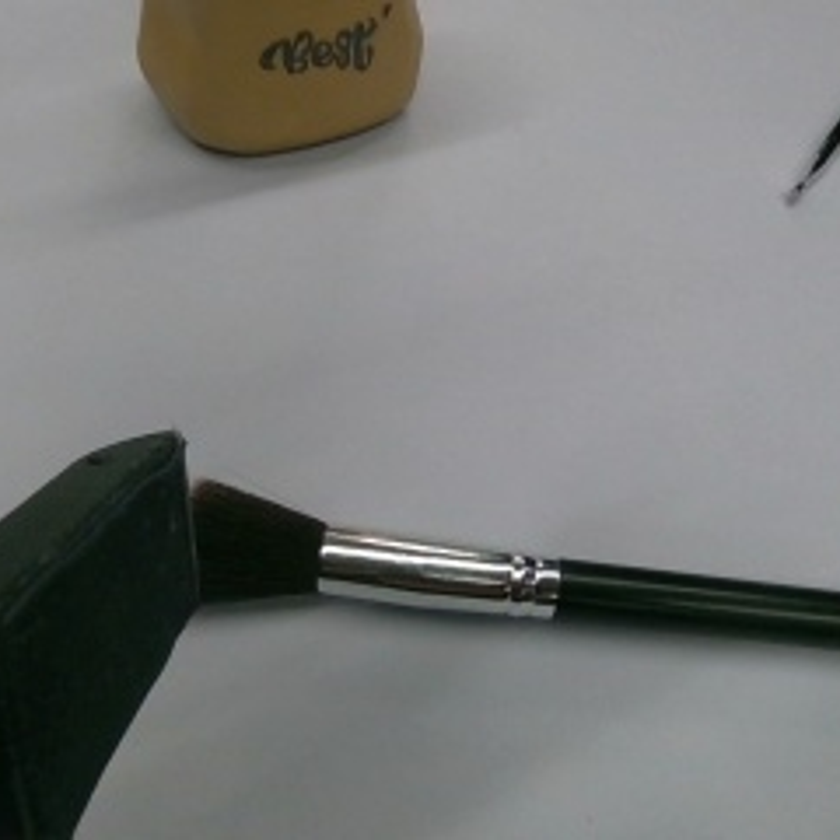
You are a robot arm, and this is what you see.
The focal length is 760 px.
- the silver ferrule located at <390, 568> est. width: 1.1 cm
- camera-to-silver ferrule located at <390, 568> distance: 14.7 cm
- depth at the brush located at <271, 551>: 14.6 cm
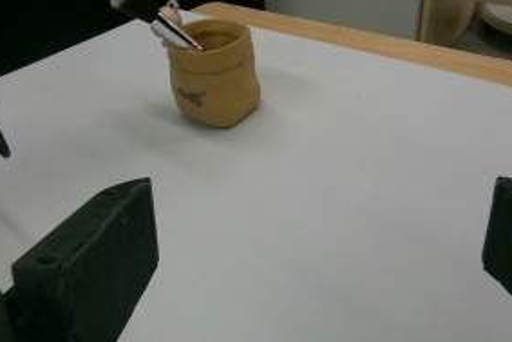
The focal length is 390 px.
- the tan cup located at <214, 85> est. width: 7.7 cm
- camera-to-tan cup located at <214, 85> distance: 33.6 cm
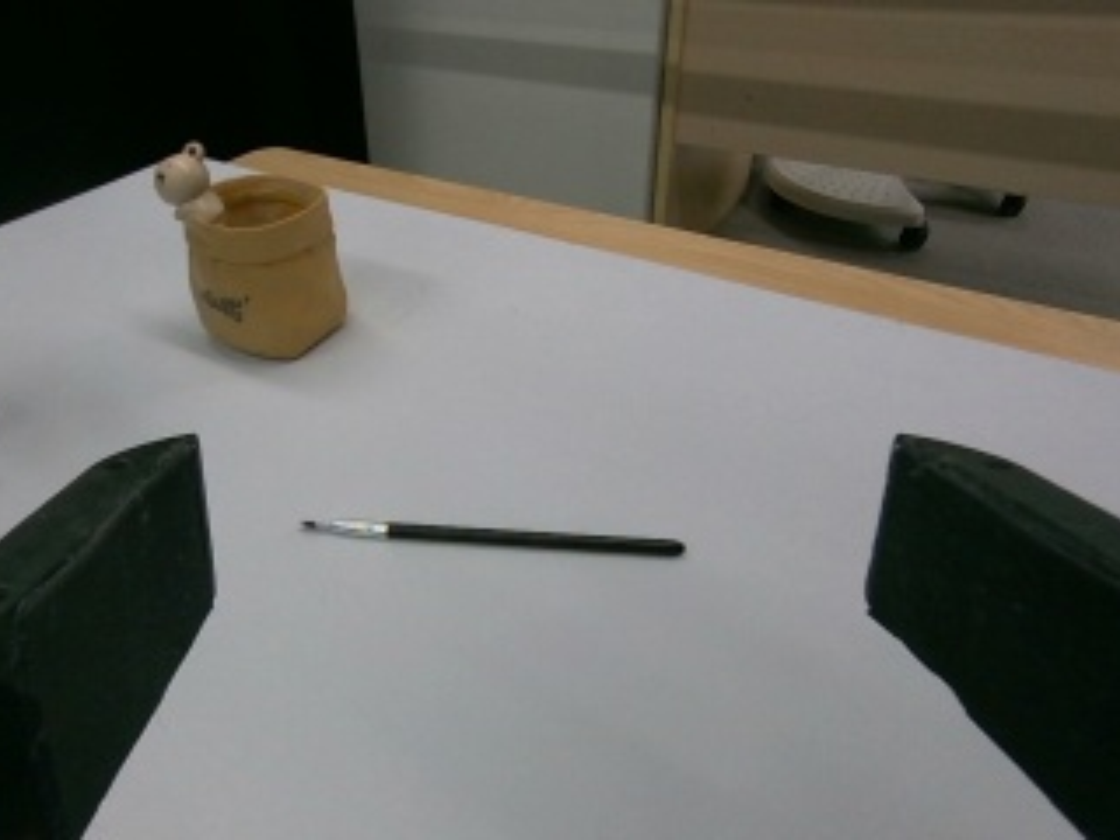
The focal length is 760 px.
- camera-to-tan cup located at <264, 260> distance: 37.5 cm
